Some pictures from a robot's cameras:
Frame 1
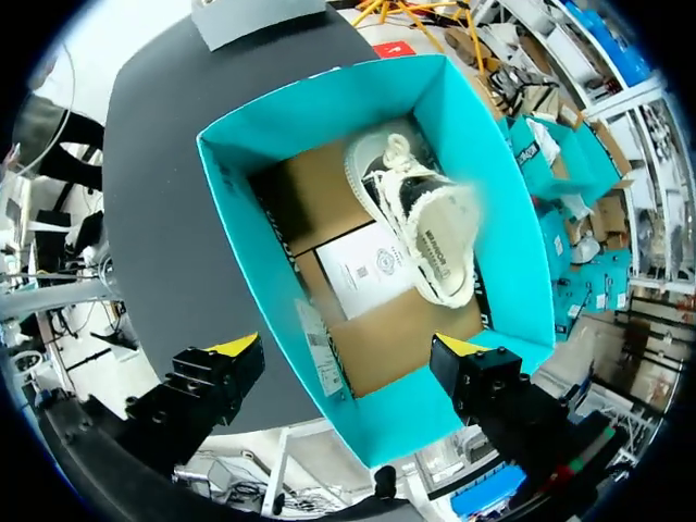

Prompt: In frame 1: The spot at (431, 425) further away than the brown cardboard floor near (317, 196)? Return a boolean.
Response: False

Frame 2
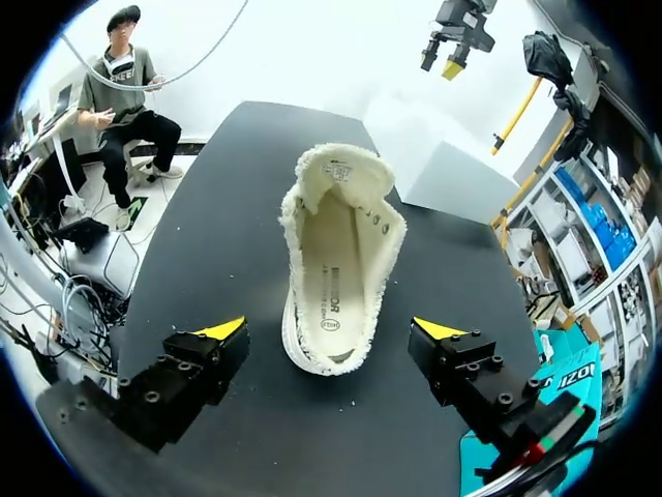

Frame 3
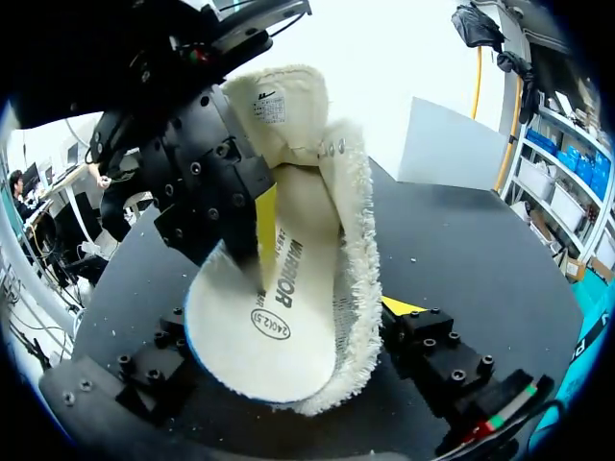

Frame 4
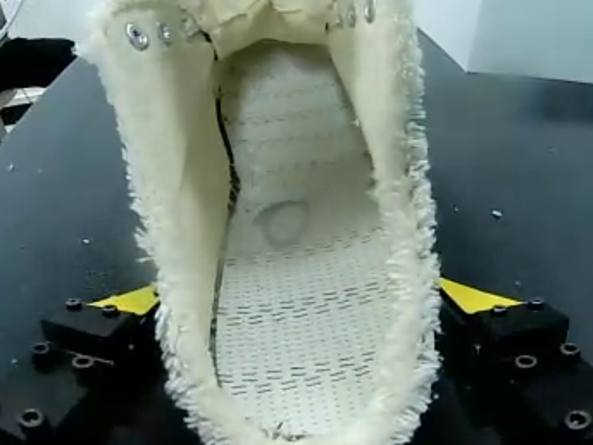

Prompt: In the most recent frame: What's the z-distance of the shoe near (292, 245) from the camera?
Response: 13.5 cm

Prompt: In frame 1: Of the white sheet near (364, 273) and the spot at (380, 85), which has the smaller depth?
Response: The spot at (380, 85)

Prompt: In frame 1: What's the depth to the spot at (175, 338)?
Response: 30.5 cm

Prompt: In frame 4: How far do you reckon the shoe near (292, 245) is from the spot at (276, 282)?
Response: 1.6 cm

